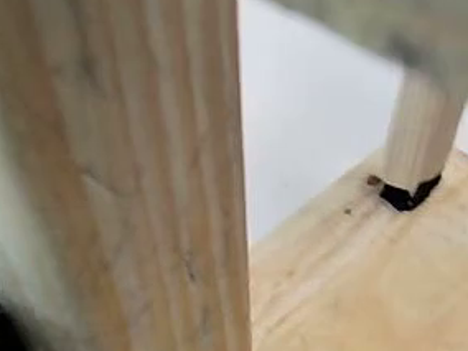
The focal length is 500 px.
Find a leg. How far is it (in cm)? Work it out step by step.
Pixel: (427, 114)
Endpoints: (388, 136), (448, 153)
Size in the image = √((448 - 388)² + (153 - 136)²) = 62 px
Physical size ≈ 2.6 cm
Depth = focal length · physical size / size in the image = 500 · 2.6 / 62 = 21.0 cm
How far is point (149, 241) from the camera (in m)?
0.074
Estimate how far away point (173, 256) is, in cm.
7.9
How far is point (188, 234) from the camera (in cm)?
8.0
